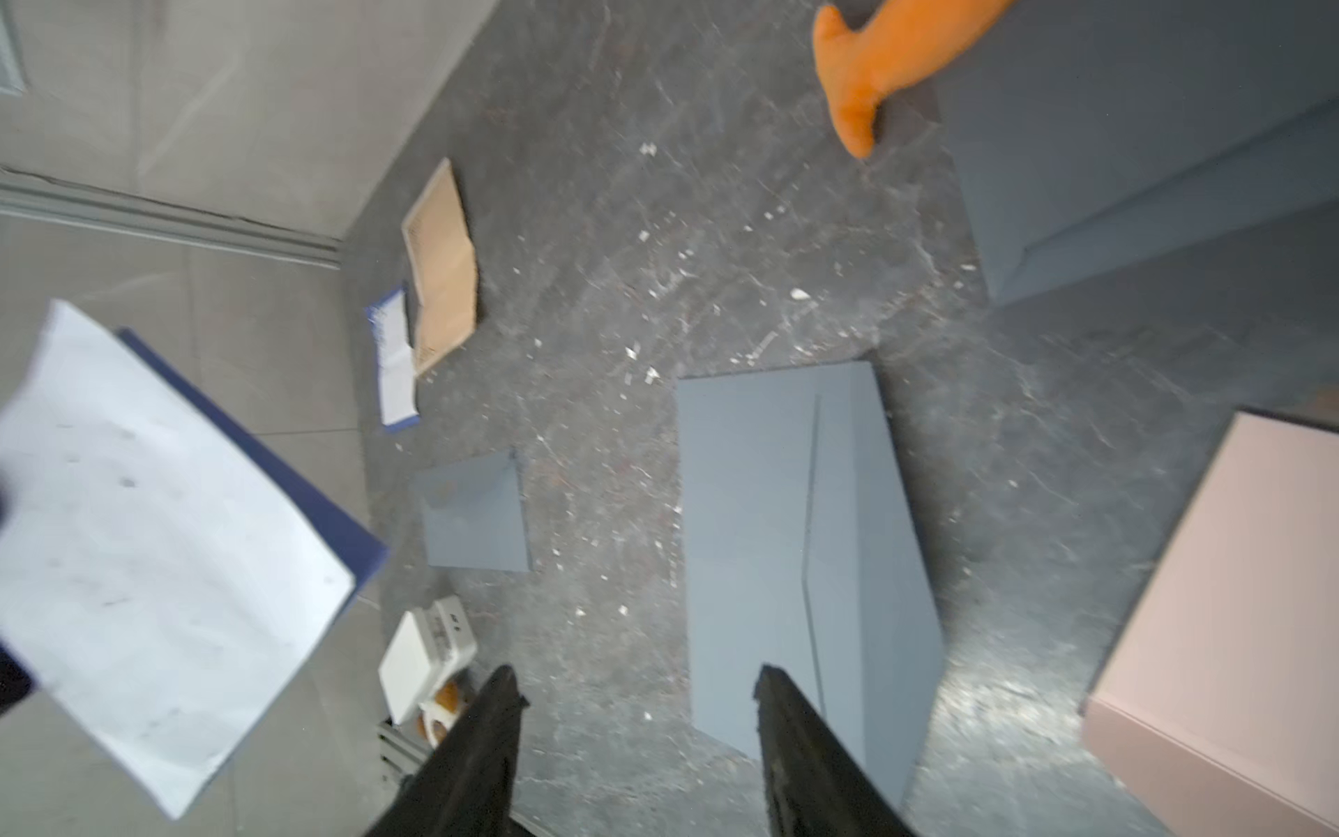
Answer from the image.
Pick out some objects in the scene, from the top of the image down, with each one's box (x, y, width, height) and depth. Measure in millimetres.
1. orange plush toy: [813, 0, 200, 158], 193 mm
2. brown cardboard box: [402, 160, 76, 215], 507 mm
3. gray box: [677, 362, 267, 444], 259 mm
4. gray box: [413, 449, 118, 122], 493 mm
5. white plastic object: [379, 596, 98, 129], 480 mm

